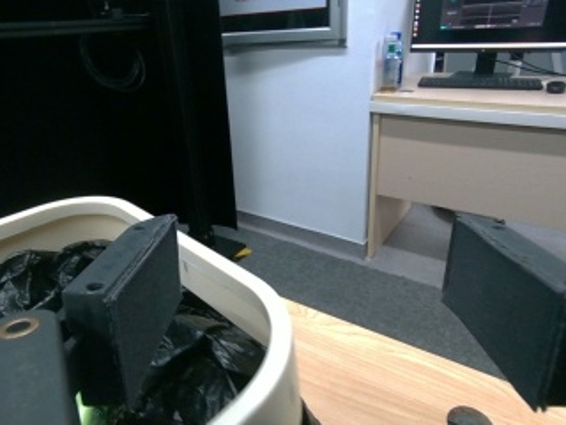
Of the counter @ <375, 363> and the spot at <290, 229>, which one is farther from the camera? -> the spot at <290, 229>
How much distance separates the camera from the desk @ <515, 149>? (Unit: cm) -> around 125.0 cm
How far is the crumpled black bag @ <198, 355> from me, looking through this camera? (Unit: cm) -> around 13.2 cm
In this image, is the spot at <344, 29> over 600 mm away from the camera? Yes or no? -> yes
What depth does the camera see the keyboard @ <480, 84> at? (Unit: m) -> around 1.445 m
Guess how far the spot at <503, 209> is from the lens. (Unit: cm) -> around 136.1 cm
